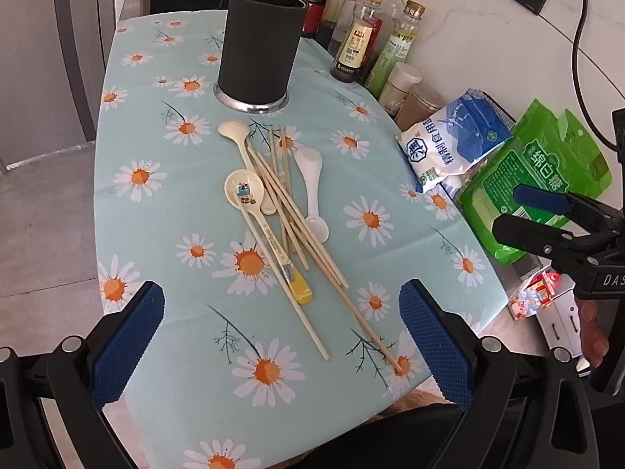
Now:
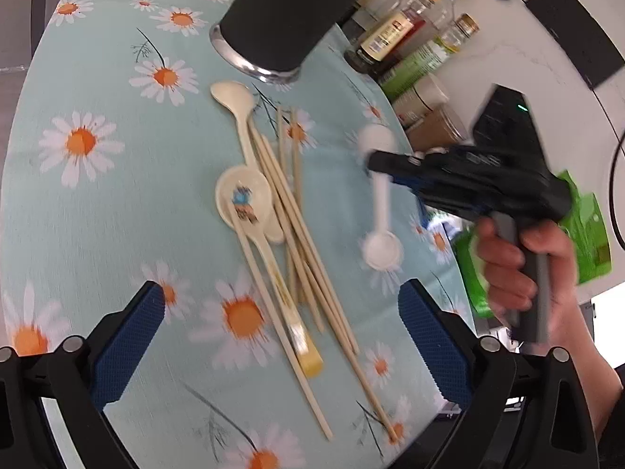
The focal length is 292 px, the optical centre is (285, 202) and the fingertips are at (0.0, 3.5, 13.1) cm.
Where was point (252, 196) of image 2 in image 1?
[250, 187]
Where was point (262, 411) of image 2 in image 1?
[265, 329]
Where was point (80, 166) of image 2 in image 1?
[141, 189]
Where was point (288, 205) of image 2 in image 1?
[277, 189]
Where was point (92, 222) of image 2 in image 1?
[152, 217]
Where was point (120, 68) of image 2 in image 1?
[156, 130]
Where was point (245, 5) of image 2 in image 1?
[228, 67]
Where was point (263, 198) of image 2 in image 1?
[257, 187]
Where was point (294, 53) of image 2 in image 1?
[273, 88]
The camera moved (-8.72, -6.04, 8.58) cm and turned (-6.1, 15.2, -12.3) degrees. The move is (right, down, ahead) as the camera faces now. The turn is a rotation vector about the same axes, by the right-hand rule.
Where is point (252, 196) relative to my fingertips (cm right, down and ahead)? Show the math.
Match in image 1: (250, 187)
Lens distortion: small
Without the rotation = (250, 187) rotated by (6.1, -15.2, 12.3) degrees = (174, 137)
Shift in x = 174 − 252 = -78 px
Pixels from centre = 174 − 285 = -111 px
Depth = (focal length × move right − pixels from centre × move ahead) / shift = (292 × (-8.72) − (-111) × 8.58) / (-78) = (-2546.24 − (-952.38)) / (-78) = -1593.86 / (-78) = 20.4 cm
Right of the camera = (x − centre x) × depth / focal length = (252 − 285) × 20.4 / 292 = -2.3 cm
Down from the camera = (y − centre y) × depth / focal length = (196 − 202) × 20.4 / 292 = -0.4 cm
From the fingertips = (right, down, depth) − fingertips = (-2.3, -0.4, 20.4) − (0.0, 3.5, 13.1) = (-2.3, -3.9, 7.3) cm
Is that point where the fingertips would close? no
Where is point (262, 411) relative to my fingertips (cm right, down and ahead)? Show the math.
Match in image 1: (265, 329)
Lens distortion: too large to triangulate
Estimated depth ≈ 15.0 cm
Right of the camera ≈ -1.4 cm
Down from the camera ≈ 13.3 cm
From the fingertips = (right, down, depth) − fingertips = (-1.4, 13.3, 15.0) − (0.0, 3.5, 13.1) = (-1.4, 9.8, 1.9) cm
Is that point where the fingertips would close? no
